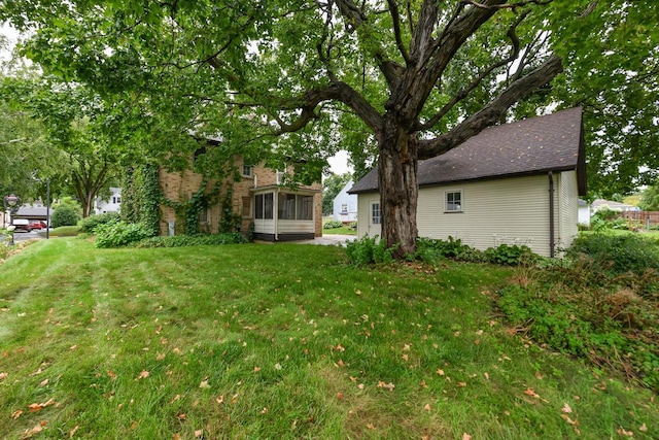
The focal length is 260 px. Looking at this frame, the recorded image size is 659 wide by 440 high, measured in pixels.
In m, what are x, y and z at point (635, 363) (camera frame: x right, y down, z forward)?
(3.22, 1.51, 2.77)

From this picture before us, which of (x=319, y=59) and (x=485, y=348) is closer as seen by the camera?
(x=485, y=348)

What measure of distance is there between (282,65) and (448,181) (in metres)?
7.61

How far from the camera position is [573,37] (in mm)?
4977

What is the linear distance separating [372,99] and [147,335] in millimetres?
9295

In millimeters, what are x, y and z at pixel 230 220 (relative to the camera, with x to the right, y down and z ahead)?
(-5549, 0, 14711)

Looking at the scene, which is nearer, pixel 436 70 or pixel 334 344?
pixel 334 344

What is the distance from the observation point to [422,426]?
6.45 feet

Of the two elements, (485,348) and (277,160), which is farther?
(277,160)

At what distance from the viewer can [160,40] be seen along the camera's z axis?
16.1 ft

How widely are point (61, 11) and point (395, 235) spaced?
8.07m

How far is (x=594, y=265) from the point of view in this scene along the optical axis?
5277 millimetres

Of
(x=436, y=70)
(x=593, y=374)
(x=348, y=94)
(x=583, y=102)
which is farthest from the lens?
(x=583, y=102)

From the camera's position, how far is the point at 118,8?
3252 mm

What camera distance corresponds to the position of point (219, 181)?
557 inches

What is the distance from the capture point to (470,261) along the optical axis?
26.7 feet

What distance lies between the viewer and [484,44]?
29.4ft

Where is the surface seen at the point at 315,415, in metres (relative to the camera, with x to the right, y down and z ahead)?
(-0.11, 1.51, 2.03)

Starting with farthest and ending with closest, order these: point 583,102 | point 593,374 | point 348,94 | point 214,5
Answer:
point 583,102 > point 348,94 > point 214,5 > point 593,374

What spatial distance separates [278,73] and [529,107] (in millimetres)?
16225

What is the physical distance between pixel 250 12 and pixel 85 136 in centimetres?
533

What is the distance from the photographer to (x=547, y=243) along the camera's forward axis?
8.59 metres

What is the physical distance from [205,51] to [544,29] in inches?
283
